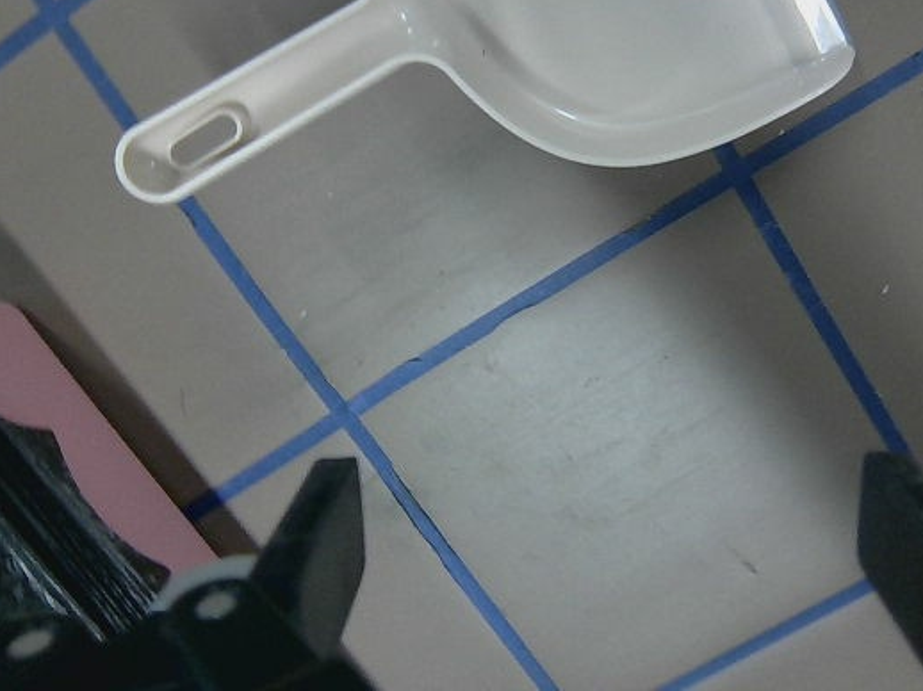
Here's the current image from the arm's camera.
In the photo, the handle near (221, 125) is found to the left of the gripper.
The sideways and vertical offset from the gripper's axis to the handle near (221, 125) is 145 mm left and 55 mm up.
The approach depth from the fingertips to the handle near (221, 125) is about 181 mm.
